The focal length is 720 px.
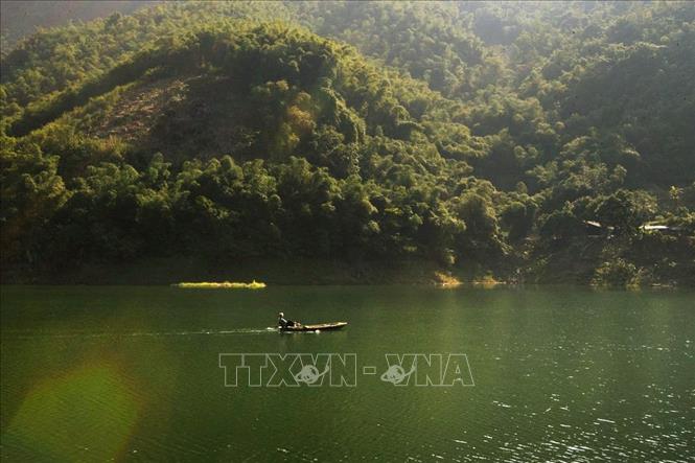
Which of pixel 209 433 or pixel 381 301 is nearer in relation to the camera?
pixel 209 433

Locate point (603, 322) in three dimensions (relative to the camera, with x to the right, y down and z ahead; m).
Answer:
(18.57, 6.60, 52.41)

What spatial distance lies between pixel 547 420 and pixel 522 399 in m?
2.95

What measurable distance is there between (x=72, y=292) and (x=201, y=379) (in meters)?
44.6

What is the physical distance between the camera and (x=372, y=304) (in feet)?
207

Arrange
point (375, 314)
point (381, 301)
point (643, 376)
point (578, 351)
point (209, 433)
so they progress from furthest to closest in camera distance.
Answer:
point (381, 301) → point (375, 314) → point (578, 351) → point (643, 376) → point (209, 433)

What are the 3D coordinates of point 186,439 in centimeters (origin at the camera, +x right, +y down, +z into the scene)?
(-528, 682, 2370)

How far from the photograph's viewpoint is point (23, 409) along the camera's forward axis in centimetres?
2711

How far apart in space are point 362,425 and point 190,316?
96.4ft

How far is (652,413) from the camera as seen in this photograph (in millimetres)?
27219

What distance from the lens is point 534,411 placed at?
1086 inches

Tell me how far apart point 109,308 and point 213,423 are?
33839 millimetres

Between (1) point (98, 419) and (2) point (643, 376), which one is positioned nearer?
(1) point (98, 419)

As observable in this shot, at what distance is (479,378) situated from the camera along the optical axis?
33.0 meters

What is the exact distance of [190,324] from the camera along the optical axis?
158 ft

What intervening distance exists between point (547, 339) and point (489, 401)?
1726cm

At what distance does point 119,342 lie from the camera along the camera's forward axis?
41094mm

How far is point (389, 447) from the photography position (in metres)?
23.1

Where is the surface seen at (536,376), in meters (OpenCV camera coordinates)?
(8.84, 6.79, 33.75)

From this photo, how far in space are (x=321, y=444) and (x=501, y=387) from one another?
1104cm

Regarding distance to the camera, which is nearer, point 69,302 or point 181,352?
point 181,352

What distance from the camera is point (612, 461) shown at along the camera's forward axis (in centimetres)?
2200

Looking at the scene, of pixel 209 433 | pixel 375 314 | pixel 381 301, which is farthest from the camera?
pixel 381 301
